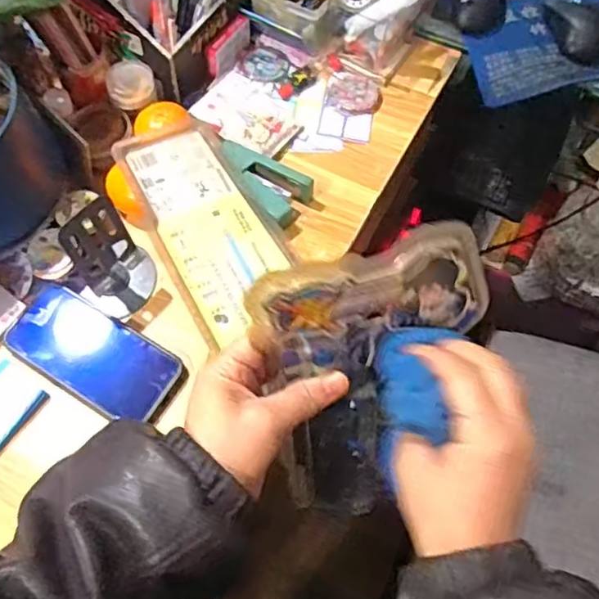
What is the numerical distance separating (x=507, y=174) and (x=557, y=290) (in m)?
0.23

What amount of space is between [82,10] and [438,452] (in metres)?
0.54

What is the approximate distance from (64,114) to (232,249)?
23.3 centimetres

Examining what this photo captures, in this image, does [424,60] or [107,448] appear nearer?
[107,448]

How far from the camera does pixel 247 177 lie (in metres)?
0.62

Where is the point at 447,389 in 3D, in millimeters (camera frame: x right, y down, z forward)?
(79, 49, 354)

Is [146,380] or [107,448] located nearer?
[107,448]

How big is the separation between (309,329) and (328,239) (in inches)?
10.52

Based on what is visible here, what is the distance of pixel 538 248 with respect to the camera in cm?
105.2

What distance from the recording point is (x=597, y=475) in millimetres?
874

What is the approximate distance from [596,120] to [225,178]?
60.8 centimetres

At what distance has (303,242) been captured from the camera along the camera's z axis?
0.62 metres

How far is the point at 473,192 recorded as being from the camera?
905 mm

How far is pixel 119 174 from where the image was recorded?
23.36 inches

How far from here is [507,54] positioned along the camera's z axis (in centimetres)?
74.3

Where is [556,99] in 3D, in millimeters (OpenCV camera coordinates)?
(325, -256, 835)

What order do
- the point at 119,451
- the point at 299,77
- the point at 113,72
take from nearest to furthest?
1. the point at 119,451
2. the point at 113,72
3. the point at 299,77

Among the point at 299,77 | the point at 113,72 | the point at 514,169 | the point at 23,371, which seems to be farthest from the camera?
the point at 514,169

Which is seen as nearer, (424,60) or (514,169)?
(424,60)

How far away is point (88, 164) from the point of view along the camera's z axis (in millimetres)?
621

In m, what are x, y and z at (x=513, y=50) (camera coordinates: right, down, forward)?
(0.242, -0.286, 0.743)

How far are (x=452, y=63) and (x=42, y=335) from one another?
1.774ft

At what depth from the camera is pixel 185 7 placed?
2.104 feet
